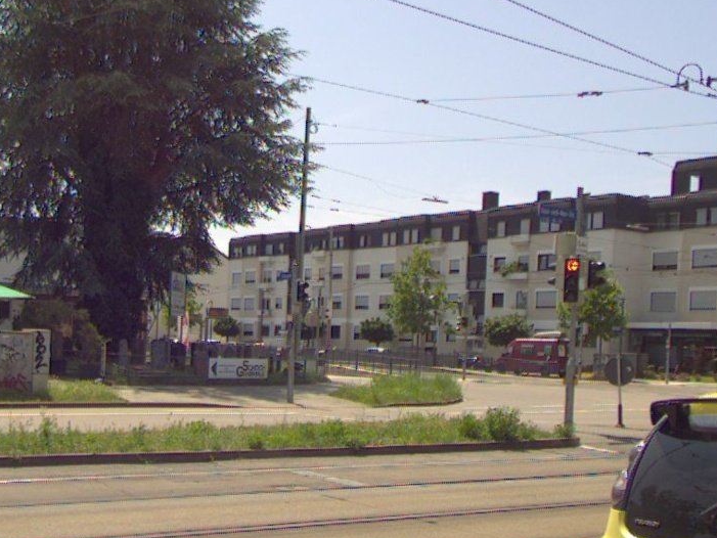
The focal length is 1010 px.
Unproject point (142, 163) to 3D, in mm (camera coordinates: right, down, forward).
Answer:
(-8451, -4016, 39063)

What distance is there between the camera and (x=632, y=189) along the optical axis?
79030 millimetres

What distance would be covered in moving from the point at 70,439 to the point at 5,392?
10.6m

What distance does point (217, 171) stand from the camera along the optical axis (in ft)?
119

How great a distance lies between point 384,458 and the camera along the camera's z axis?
1306cm

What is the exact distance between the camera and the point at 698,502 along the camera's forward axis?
4.67 metres

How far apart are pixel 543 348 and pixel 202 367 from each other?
42984mm

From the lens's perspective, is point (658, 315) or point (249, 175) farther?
point (658, 315)

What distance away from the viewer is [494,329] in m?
78.9

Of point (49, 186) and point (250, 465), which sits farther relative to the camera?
point (49, 186)

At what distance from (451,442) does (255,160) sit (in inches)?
871

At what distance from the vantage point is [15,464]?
33.6 ft

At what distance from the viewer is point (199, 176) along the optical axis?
35862 millimetres

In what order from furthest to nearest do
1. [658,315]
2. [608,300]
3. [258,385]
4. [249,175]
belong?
[658,315]
[608,300]
[249,175]
[258,385]

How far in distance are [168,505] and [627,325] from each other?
237ft

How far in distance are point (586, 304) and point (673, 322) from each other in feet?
37.5

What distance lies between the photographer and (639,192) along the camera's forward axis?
7934cm

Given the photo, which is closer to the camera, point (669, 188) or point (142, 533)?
point (142, 533)

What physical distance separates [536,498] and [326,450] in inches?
143

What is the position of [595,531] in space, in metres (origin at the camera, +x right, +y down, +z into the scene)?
(1.12, 1.22, 5.01)

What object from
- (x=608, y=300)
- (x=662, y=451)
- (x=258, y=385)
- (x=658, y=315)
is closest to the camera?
(x=662, y=451)

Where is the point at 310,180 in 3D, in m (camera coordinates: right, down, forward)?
(-1.98, -3.27, 39.65)

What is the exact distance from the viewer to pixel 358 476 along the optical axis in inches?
433
